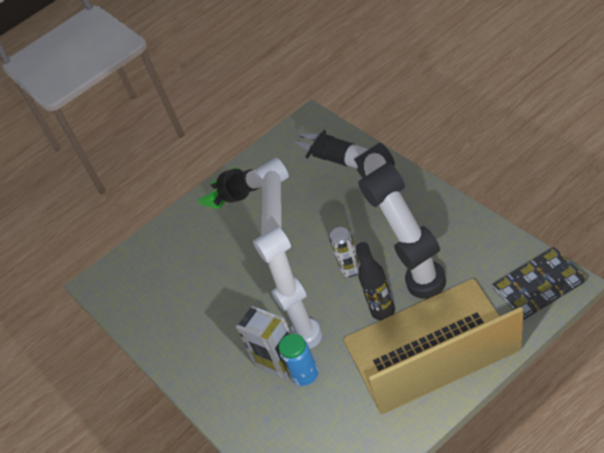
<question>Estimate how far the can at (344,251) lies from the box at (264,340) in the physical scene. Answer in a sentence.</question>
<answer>The distance separating the box at (264,340) and the can at (344,251) is roughly 0.32 m.</answer>
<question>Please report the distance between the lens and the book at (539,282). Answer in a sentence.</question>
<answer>The depth at the book at (539,282) is 2.43 m.</answer>
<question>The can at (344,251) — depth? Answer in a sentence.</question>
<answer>As far as I can tell, the can at (344,251) is 2.53 m from the camera.</answer>
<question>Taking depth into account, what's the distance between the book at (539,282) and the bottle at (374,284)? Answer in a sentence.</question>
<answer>The book at (539,282) and the bottle at (374,284) sit about 0.38 m from each other.</answer>
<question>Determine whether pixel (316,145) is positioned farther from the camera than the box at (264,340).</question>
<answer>Yes</answer>
